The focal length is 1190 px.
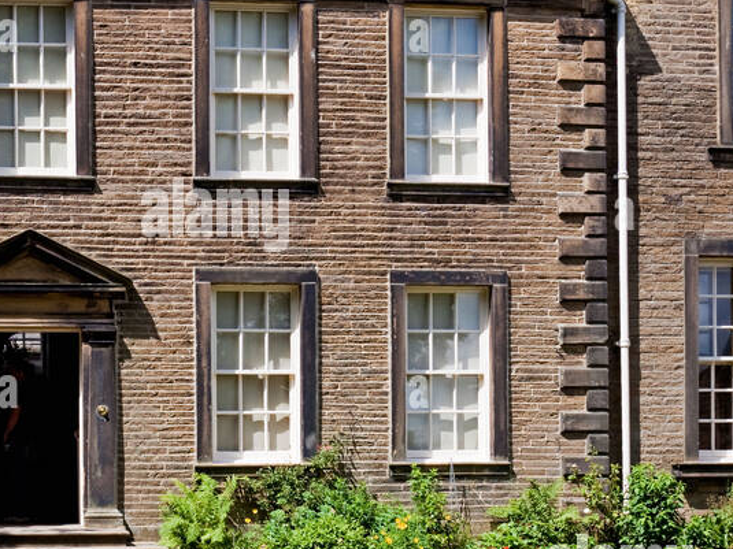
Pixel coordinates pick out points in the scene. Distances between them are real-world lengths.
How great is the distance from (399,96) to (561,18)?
254cm

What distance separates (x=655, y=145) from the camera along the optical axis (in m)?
17.1

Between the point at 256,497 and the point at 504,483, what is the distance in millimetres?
3352

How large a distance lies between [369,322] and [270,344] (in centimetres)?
134

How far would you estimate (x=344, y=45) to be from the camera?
16.1 m

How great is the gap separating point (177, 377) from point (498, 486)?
4.51 metres

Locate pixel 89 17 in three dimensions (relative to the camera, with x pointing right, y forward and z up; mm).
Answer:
(-3619, 15239, 3377)

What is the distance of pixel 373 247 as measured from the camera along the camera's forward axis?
52.4 ft

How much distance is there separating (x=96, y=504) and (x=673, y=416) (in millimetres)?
7924

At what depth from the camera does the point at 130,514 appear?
14844 mm

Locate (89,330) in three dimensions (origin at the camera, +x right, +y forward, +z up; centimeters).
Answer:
(-351, 1478, -71)

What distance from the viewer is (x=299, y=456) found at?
50.9 feet

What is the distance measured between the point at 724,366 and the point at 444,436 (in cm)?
423

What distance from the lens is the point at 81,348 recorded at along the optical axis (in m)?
14.9

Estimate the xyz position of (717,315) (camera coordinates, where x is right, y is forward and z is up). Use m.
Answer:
(4.86, 17.42, -0.58)

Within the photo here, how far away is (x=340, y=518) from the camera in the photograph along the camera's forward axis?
14808 millimetres

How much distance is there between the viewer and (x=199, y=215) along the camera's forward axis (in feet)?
50.7

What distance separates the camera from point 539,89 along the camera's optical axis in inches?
657
